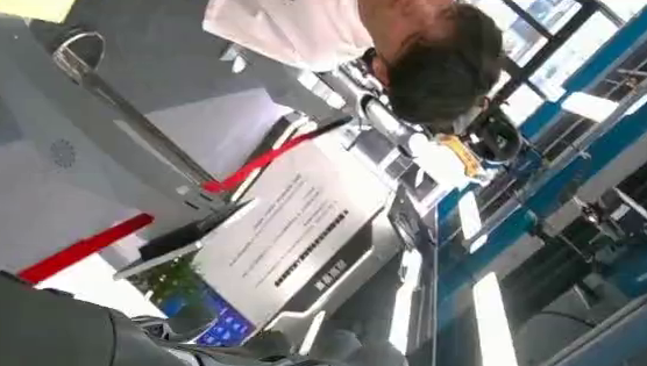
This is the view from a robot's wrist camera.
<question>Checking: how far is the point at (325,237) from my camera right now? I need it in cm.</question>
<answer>845.8</answer>
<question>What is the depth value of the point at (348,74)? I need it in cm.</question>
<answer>223.4</answer>
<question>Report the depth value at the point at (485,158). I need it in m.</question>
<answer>2.389</answer>
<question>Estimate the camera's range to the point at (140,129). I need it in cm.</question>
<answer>206.5</answer>
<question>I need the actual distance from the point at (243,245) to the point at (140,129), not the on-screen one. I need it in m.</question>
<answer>6.595</answer>
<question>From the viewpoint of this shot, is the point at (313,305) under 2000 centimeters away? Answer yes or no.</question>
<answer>yes</answer>
